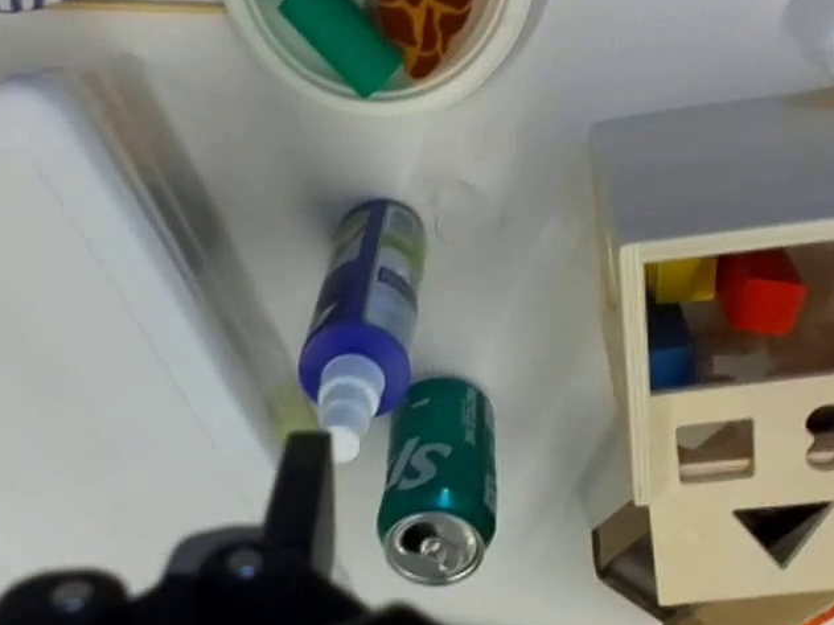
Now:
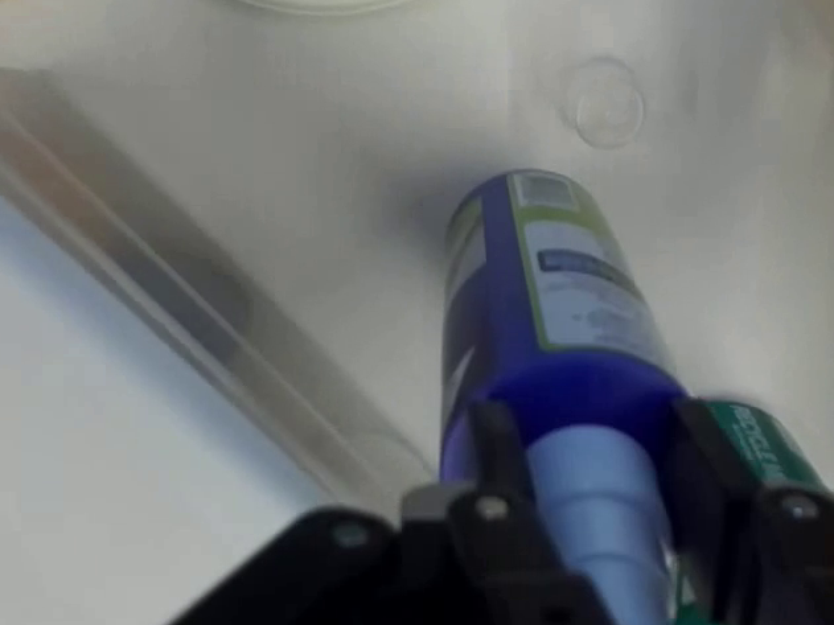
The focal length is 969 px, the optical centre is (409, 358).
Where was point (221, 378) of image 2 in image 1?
[210, 317]
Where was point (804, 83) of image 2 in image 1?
[564, 237]
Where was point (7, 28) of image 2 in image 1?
[123, 26]
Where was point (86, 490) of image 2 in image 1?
[124, 350]
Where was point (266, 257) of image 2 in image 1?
[233, 211]
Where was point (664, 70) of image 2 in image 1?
[495, 202]
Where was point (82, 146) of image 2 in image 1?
[145, 110]
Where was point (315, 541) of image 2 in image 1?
on the gripper
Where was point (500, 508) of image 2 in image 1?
on the gripper
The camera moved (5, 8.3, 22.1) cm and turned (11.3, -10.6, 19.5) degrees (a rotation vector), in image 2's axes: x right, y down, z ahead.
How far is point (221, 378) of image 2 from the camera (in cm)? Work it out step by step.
Match in image 1: (210, 317)
Lens distortion: small
With the camera's turn undone = (210, 317) rotated by (-11.3, 10.6, -19.5) degrees = (418, 544)
Shift in x = 418 - 221 = 197 px
Pixels from centre = 418 - 409 = 9 px
Depth = (focal length × move right - pixels from centre × move ahead) / shift = (969 × 5 - 9 × 22.1) / 197 = (4845 - 198.9) / 197 = 4646.1 / 197 = 23.6 cm
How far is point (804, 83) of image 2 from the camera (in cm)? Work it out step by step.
Match in image 1: (564, 237)
Lens distortion: small
With the camera's turn undone = (564, 237) rotated by (-11.3, 10.6, -19.5) degrees = (731, 347)
Shift in y = 347 - 83 = 264 px
Pixels from centre = 347 - 358 = -11 px
Depth = (focal length × move down - pixels from centre × move ahead) / shift = (969 × 8.3 - (-11) × 22.1) / 264 = (8042.7 - (-243.1)) / 264 = 8285.8 / 264 = 31.4 cm
